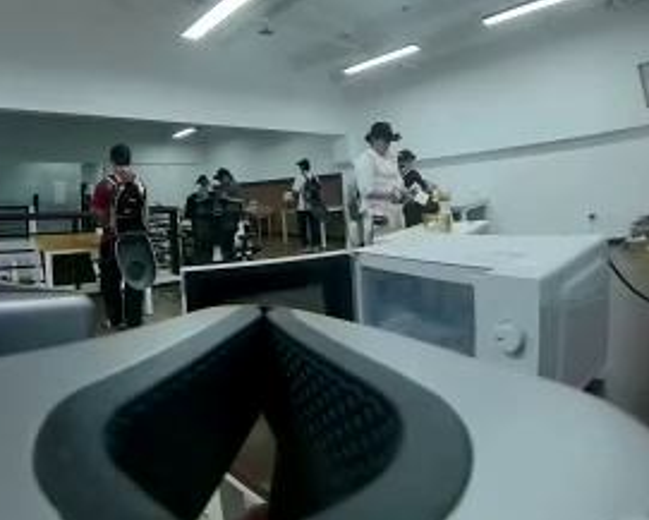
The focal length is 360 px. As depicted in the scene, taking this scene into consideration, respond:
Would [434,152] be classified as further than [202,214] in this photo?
Yes

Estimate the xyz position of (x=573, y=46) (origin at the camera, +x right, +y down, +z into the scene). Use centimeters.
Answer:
(358.4, -259.5, 400.4)

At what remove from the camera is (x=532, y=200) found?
509.0 cm

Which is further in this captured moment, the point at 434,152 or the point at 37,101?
the point at 434,152

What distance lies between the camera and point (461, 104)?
5282 mm

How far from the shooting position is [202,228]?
389.5 centimetres

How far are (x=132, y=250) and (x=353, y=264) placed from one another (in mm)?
2455

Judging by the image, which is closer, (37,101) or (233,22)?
(37,101)

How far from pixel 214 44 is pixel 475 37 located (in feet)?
13.220

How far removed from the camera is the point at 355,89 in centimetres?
626.9

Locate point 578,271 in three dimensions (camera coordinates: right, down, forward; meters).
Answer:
(0.411, 0.043, 0.566)

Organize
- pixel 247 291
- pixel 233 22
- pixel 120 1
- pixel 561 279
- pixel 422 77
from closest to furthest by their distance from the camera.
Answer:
pixel 561 279
pixel 247 291
pixel 120 1
pixel 233 22
pixel 422 77

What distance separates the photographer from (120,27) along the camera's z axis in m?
3.540

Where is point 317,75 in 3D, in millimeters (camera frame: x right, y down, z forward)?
(-62, -3216, 5851)

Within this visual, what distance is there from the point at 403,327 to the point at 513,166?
5191 millimetres

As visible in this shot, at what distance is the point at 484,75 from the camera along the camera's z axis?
489.2 centimetres

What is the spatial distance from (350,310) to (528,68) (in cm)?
539.3

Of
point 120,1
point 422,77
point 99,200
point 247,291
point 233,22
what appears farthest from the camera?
point 422,77

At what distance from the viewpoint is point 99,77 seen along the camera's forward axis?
11.656 ft

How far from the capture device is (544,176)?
4.894m

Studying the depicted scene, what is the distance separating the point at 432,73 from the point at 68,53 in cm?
548.7

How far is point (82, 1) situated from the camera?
311.6 centimetres

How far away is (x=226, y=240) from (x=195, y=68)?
262.4cm
